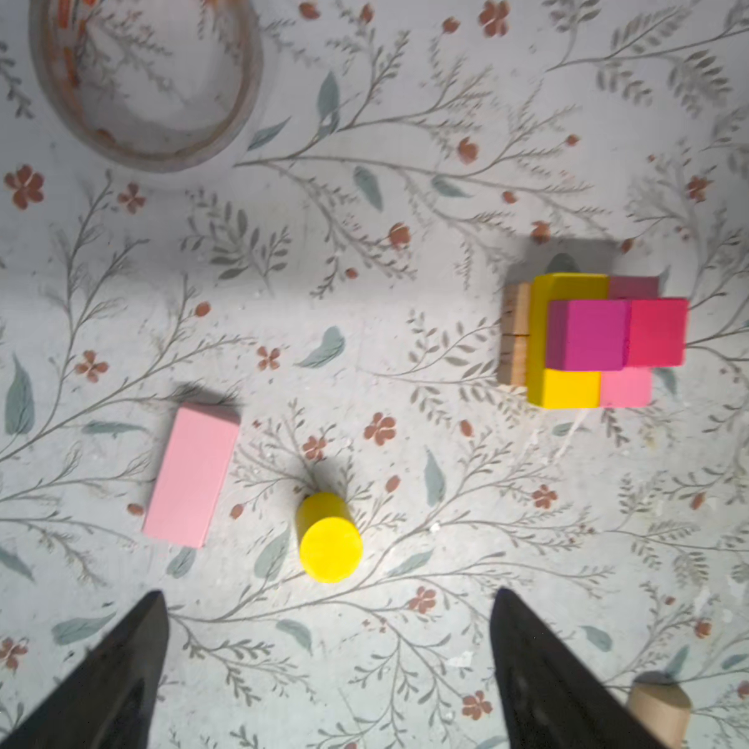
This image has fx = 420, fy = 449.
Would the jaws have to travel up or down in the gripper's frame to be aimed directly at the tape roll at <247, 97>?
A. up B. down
A

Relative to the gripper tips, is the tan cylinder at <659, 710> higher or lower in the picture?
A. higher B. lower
B

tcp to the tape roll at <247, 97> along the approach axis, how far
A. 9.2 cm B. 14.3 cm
B

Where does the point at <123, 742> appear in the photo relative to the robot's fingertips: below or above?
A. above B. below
B

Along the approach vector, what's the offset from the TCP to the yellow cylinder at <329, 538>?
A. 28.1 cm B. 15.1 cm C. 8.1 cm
C

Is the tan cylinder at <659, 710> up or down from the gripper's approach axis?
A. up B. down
B

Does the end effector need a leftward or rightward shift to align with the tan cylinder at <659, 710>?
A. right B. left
A

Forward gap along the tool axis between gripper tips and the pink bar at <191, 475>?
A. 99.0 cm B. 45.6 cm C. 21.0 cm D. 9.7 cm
D

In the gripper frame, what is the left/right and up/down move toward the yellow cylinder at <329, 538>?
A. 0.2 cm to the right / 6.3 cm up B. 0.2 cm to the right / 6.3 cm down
B

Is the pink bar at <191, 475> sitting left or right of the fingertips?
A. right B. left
B

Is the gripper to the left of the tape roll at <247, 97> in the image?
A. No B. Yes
A

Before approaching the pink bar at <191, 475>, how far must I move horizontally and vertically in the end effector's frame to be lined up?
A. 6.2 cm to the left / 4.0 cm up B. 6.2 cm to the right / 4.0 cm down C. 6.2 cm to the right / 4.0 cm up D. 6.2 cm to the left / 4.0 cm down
D

